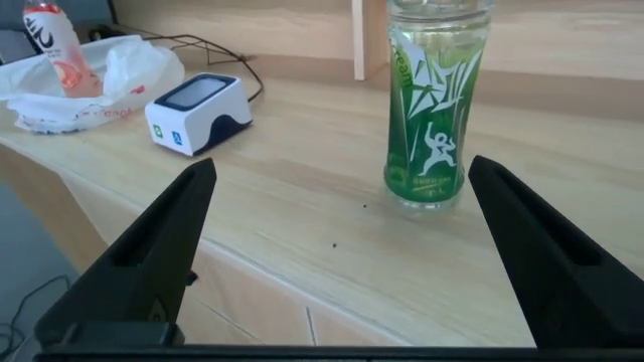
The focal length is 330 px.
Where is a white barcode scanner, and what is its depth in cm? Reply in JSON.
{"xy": [196, 109], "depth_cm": 39.1}
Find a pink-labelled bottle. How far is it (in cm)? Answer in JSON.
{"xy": [49, 35], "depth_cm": 56.2}
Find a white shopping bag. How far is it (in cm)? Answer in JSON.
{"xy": [141, 78], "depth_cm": 54.4}
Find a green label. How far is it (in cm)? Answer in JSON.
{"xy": [435, 102], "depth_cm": 22.3}
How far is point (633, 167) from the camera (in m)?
0.293
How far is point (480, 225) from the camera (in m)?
0.264
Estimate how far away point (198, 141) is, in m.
0.403
